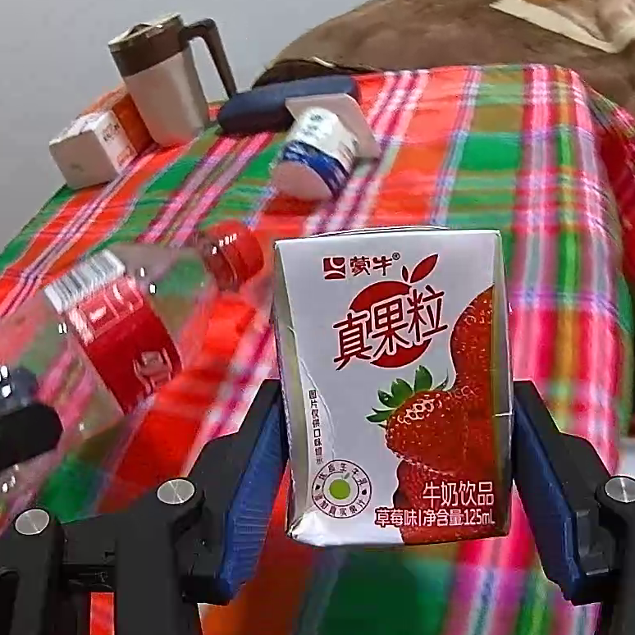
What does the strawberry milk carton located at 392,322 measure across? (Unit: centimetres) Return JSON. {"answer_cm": 4.8}
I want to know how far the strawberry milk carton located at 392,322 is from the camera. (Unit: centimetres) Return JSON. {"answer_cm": 10.5}
